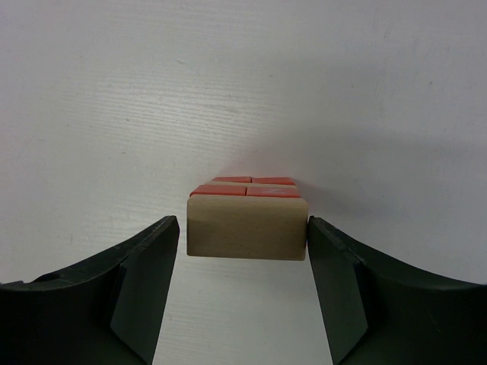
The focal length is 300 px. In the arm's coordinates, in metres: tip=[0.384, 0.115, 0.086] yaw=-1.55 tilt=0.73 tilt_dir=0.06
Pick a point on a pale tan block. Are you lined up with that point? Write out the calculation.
Pale tan block: pixel (239, 227)
Where the gripper would land if it went straight down: (240, 223)
Error right in the image ≈ 0.000 m
Error up in the image ≈ -0.001 m
Image right, in the arm's axes = (cos(yaw), sin(yaw)) = (cos(-1.55), sin(-1.55)) = (0.021, -1.000)
Image up, in the arm's axes = (-sin(yaw), cos(yaw)) = (1.000, 0.021)
Move = error right × image right + error up × image up = 0.000 × (0.021, -1.000) + (-0.001) × (1.000, 0.021) = (-0.001, 0.000) m
New position = tip + move = (0.384, 0.115) + (-0.001, 0.000) = (0.383, 0.115) m
Length of the move = √((-0.001)² + 0.000²) = 0.001 m
Lined up (within 0.02 m)? 0.001 < 0.02, so yes
